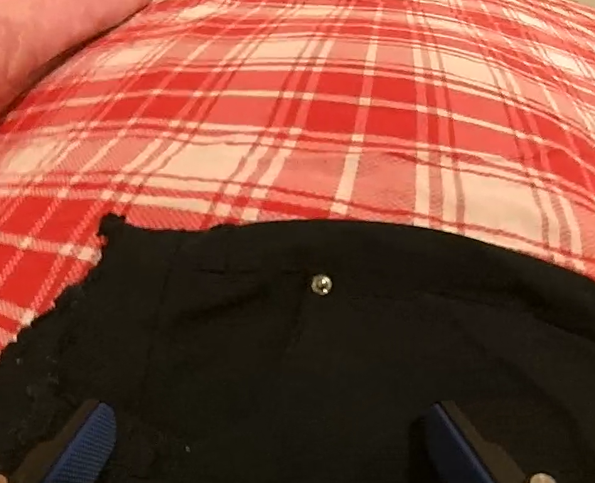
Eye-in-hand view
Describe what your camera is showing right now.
A piece of black fabric with a shiny metal stud and a ragged left edge lies on a red and white plaid cloth, with a pink item at the upper left and two gripper fingers at the bottom.
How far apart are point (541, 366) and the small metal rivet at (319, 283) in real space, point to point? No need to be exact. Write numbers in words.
Nine centimetres
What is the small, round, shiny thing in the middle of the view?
A metal stud or rivet
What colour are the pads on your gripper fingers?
The pads on my gripper fingers are blue.
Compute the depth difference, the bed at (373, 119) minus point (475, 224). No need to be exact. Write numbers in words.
Six centimetres
